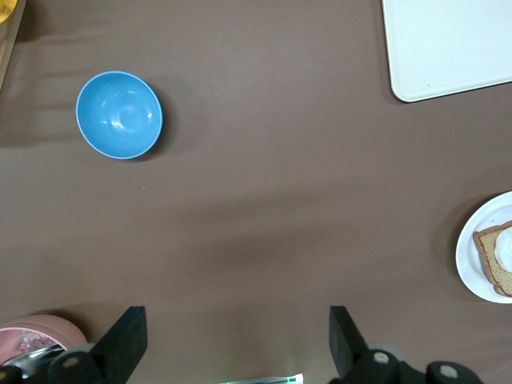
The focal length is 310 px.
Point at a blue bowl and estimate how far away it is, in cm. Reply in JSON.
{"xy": [119, 115], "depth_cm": 52.5}
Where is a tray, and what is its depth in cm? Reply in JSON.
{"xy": [448, 48], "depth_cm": 51.8}
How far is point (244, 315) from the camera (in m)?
0.62
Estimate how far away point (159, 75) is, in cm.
52.3
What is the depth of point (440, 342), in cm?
63.5
